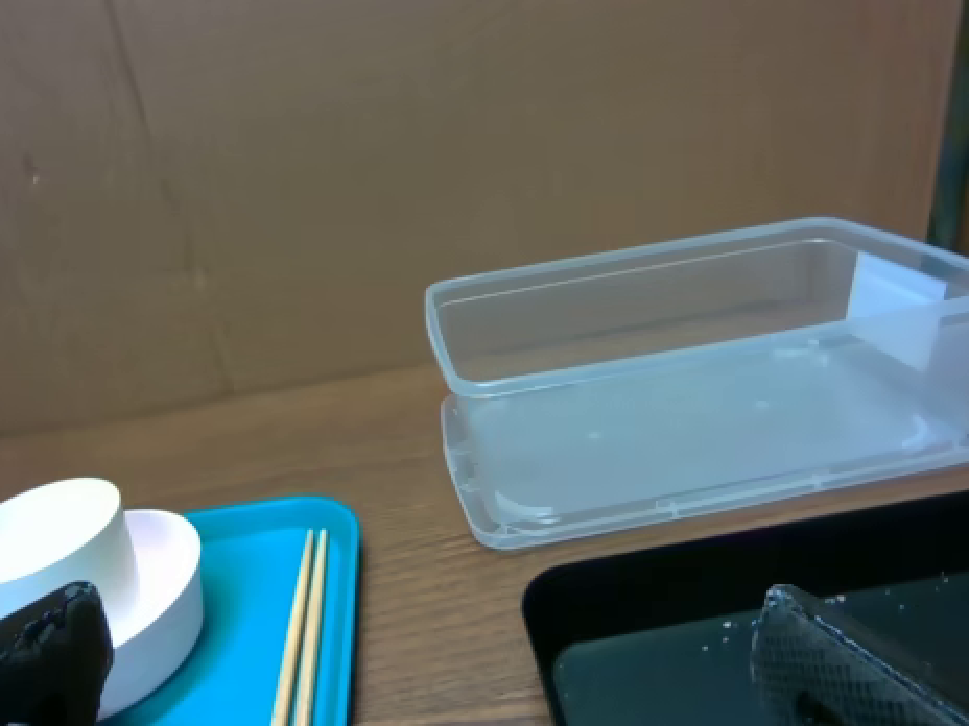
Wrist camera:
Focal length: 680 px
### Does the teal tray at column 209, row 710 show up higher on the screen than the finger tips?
No

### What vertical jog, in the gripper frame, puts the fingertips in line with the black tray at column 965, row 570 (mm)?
Down: 148 mm

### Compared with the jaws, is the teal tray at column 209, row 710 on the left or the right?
Left

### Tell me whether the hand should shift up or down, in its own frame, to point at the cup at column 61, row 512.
Down

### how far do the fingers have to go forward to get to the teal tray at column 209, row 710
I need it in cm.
14.8 cm

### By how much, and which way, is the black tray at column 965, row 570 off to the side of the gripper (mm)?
Right: 256 mm

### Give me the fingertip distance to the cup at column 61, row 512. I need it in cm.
30.3 cm

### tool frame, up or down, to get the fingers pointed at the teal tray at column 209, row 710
Down

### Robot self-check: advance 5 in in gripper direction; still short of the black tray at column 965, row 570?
Yes

